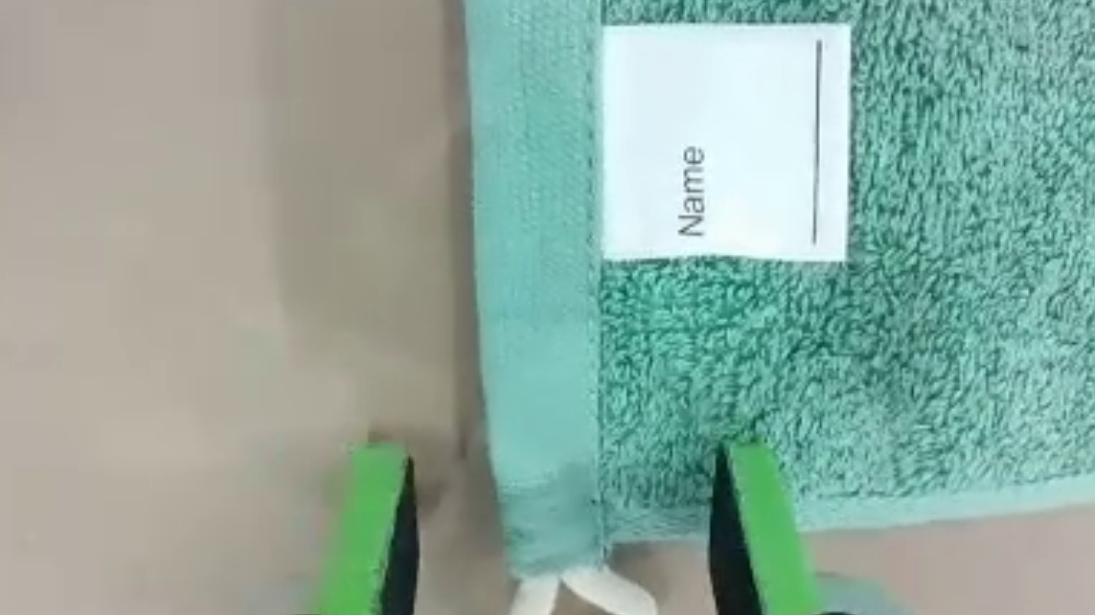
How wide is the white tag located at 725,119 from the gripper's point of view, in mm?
34 mm.

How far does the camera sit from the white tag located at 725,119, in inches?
5.4 in.

